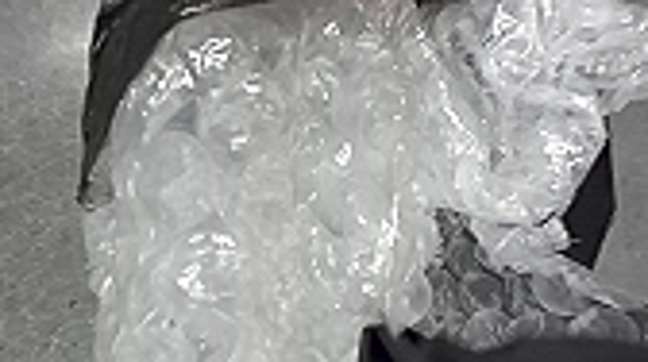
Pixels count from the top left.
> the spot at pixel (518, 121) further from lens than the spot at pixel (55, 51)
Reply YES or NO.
NO
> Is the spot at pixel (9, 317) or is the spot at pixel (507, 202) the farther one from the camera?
The spot at pixel (9, 317)
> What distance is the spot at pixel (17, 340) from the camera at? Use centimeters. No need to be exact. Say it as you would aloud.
Sixty-three centimetres
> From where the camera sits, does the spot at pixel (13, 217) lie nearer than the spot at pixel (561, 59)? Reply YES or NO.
NO
